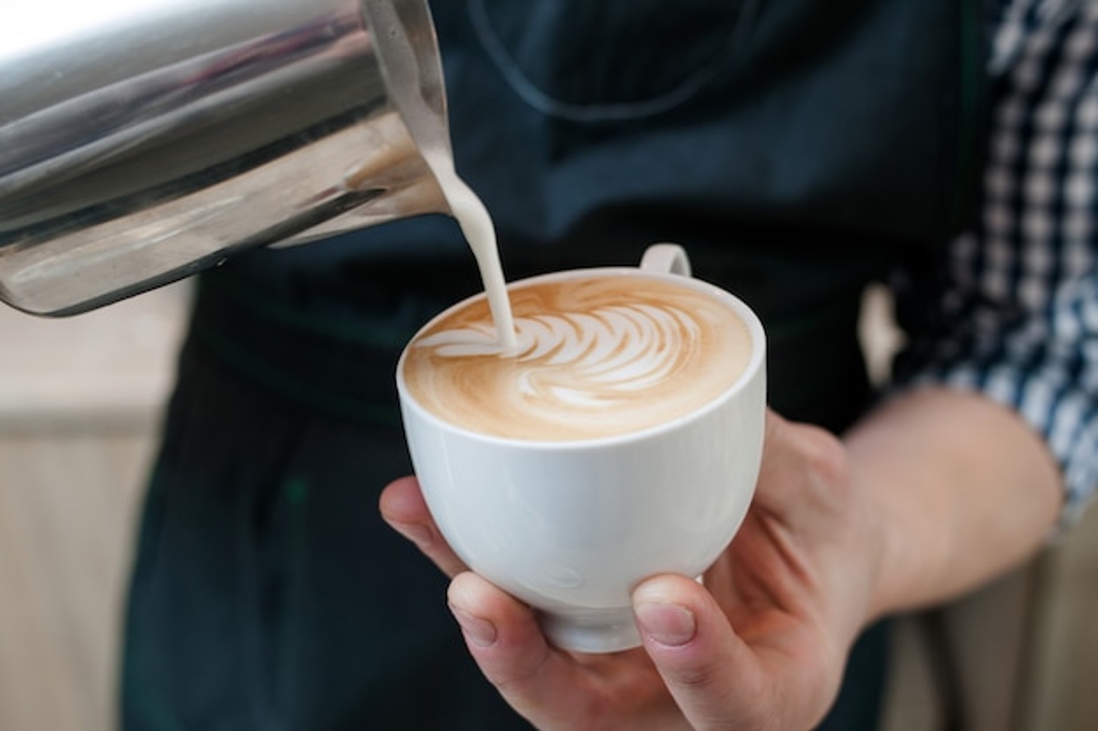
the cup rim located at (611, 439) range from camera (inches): 16.3
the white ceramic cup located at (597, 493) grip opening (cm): 9.4
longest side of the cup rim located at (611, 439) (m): 0.096
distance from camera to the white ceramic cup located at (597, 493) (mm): 420
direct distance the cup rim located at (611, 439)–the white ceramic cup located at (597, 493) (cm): 1.5
